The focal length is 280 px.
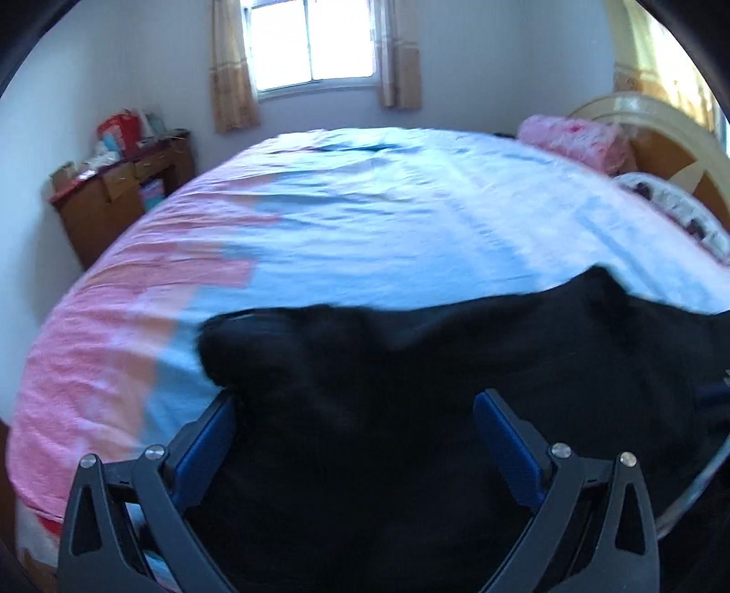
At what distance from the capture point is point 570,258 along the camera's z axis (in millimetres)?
250

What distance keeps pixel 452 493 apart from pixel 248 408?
0.341 ft

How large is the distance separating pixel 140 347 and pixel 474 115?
2538mm

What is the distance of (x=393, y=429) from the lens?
12.7 centimetres

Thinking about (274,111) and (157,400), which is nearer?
(157,400)

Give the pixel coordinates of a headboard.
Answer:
(660, 132)

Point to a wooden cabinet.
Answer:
(123, 192)

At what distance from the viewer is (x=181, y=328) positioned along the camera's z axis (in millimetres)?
190

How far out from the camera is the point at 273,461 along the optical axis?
0.370ft

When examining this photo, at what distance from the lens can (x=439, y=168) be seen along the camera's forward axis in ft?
1.65

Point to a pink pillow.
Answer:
[570,136]

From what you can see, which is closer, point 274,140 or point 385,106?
point 274,140

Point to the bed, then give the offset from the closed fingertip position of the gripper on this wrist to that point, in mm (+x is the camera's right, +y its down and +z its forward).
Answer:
(365,206), offset (11, -175, 222)

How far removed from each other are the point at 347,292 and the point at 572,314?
0.578 feet

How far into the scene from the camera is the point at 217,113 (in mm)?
1577

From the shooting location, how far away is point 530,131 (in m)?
1.00

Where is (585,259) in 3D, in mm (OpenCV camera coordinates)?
(277, -63, 250)

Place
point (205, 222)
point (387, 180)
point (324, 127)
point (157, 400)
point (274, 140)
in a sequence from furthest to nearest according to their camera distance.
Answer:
point (324, 127) → point (274, 140) → point (387, 180) → point (205, 222) → point (157, 400)

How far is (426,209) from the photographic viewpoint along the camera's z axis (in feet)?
1.12

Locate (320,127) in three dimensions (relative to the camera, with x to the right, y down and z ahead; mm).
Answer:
(-283, -1450, 1847)

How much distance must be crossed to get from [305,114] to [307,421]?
7.628 feet
